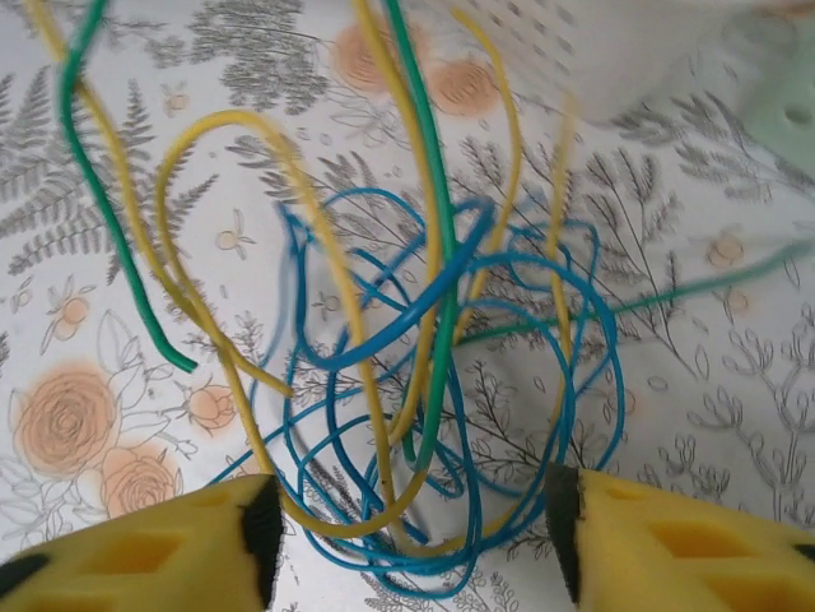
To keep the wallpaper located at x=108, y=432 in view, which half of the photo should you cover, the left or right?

Right

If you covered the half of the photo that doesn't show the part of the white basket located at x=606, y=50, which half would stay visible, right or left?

Right

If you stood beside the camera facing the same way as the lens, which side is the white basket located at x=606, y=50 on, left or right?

Right

